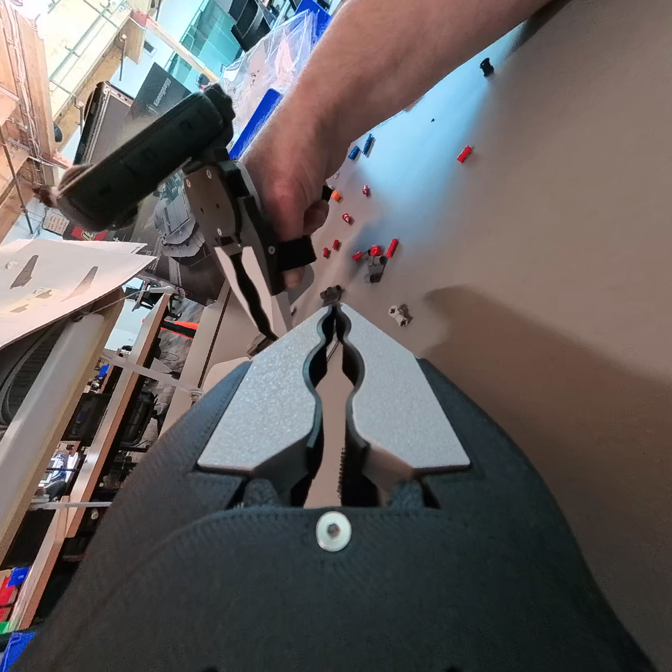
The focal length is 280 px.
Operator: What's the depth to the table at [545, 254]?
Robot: Maybe 14.1 cm.
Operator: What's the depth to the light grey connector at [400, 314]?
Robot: Maybe 19.1 cm.
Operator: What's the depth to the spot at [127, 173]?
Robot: Maybe 16.1 cm.
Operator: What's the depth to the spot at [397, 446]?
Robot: Maybe 6.8 cm.
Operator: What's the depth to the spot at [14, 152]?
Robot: Maybe 482.0 cm.
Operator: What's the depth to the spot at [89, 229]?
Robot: Maybe 15.9 cm.
